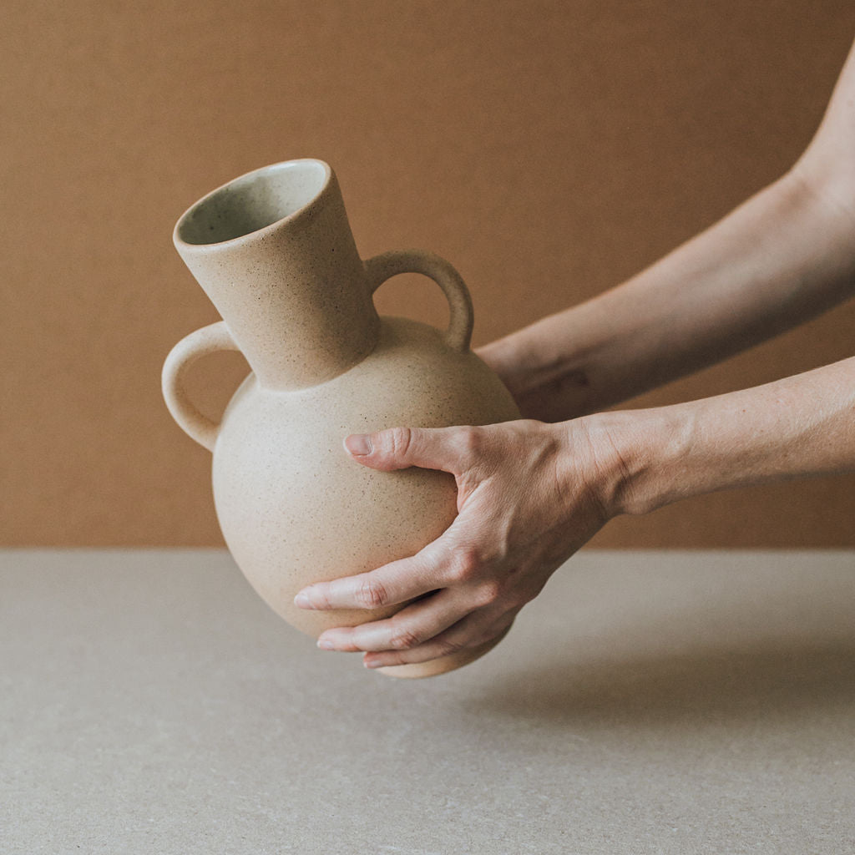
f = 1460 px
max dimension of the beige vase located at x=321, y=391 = 27.0 centimeters
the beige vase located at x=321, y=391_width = 16.2 centimeters
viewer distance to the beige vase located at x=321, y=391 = 76.9 centimeters
